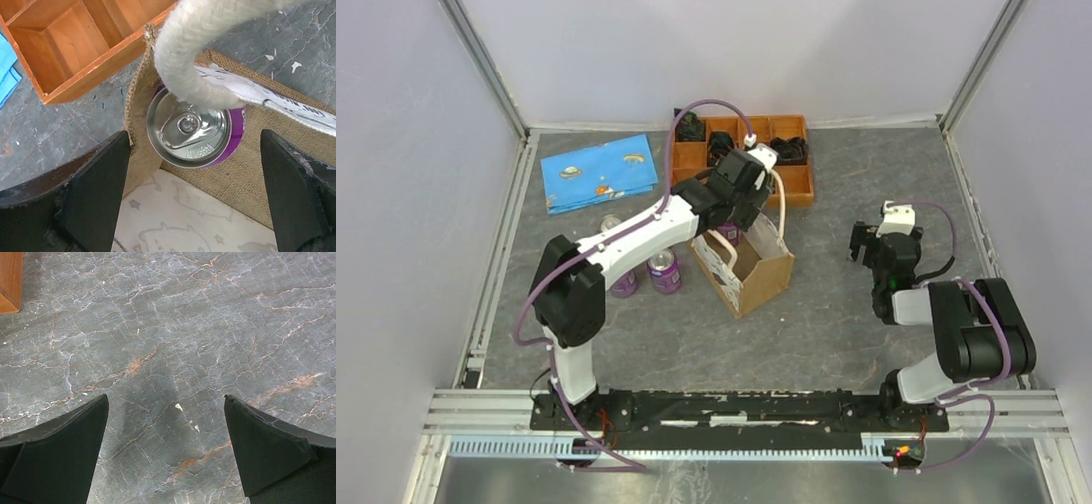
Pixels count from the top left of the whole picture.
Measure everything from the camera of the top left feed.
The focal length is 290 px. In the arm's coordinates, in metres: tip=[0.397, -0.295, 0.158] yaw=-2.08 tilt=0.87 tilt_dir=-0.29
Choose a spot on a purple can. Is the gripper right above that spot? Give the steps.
Purple can: pixel (190, 132)
Where the gripper would land: (204, 128)
Offset right in the image ≈ -0.008 m
Offset up in the image ≈ -0.002 m
Image right, in the arm's axes = (cos(yaw), sin(yaw)) = (cos(-2.08), sin(-2.08)) = (-0.487, -0.873)
Image up, in the arm's axes = (-sin(yaw), cos(yaw)) = (0.873, -0.487)
Move = offset right * image right + offset up * image up = -0.008 * (-0.487, -0.873) + (-0.002) * (0.873, -0.487) = (0.002, 0.008) m
New position = tip + move = (0.397, -0.295) + (0.002, 0.008) = (0.399, -0.287) m
Length of the move = sqrt(0.002^2 + 0.008^2) = 0.008 m
Lined up (within 0.02 m)? 0.008 < 0.02, so yes
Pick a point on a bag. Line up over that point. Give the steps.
Bag: pixel (212, 187)
Where the gripper would land: (204, 128)
Offset right in the image ≈ -0.017 m (measured parallel to the ground, though from here the point appears right of the landing spot)
Offset up in the image ≈ -0.076 m
Image right, in the arm's axes = (cos(yaw), sin(yaw)) = (cos(-2.08), sin(-2.08)) = (-0.487, -0.873)
Image up, in the arm's axes = (-sin(yaw), cos(yaw)) = (0.873, -0.487)
Move = offset right * image right + offset up * image up = -0.017 * (-0.487, -0.873) + (-0.076) * (0.873, -0.487) = (-0.058, 0.052) m
New position = tip + move = (0.397, -0.295) + (-0.058, 0.052) = (0.339, -0.243) m
Length of the move = sqrt((-0.058)^2 + 0.052^2) = 0.078 m
Lined up before moving (within 0.02 m)? 0.078 >= 0.02, so no
